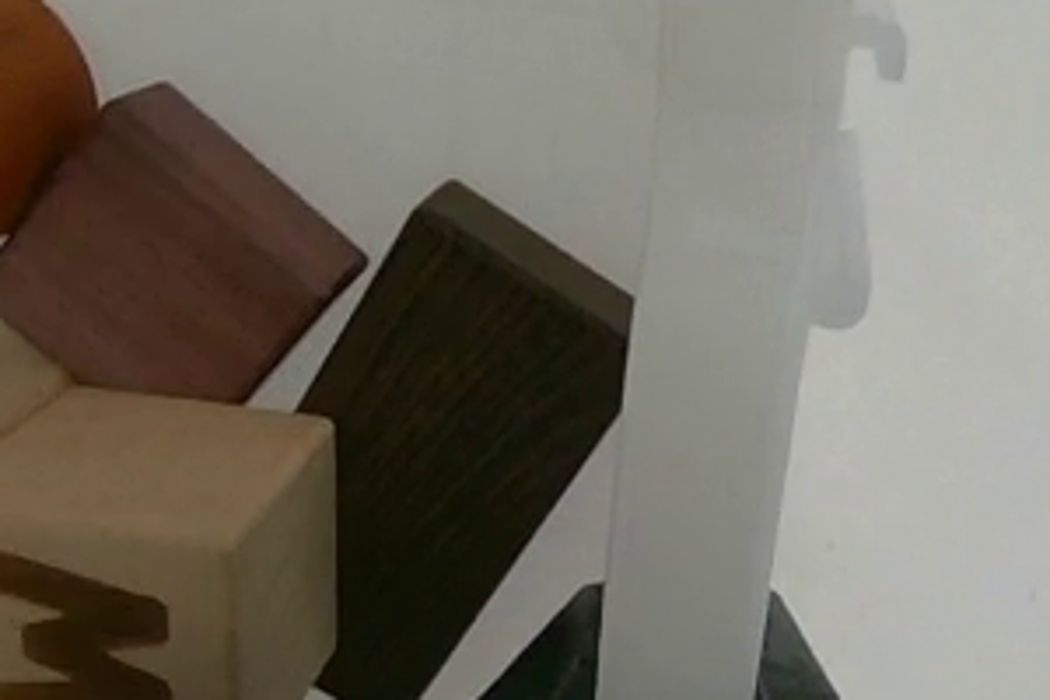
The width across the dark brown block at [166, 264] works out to 0.031m.
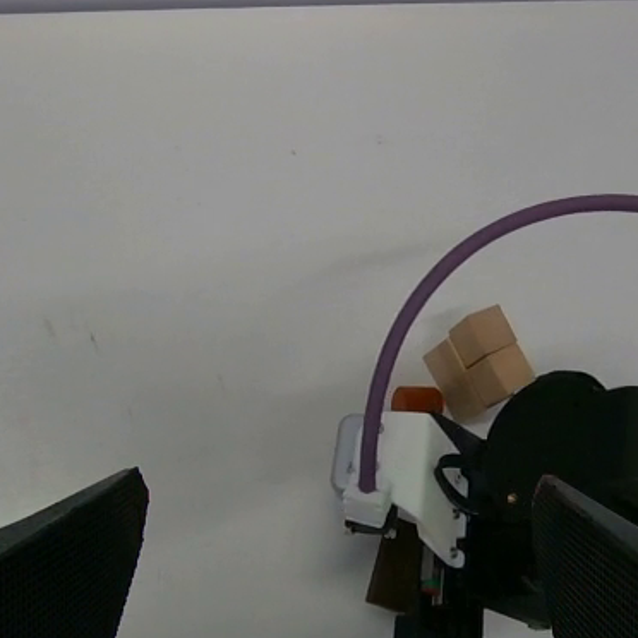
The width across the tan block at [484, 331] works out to 0.039m.
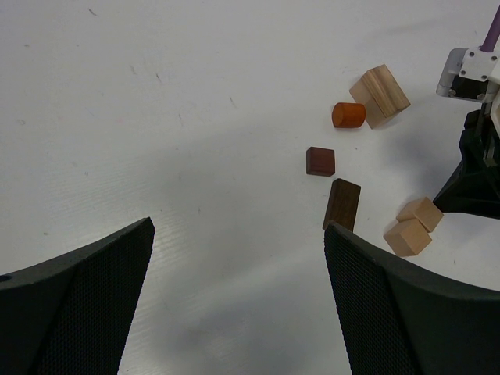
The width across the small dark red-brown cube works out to 0.033m.
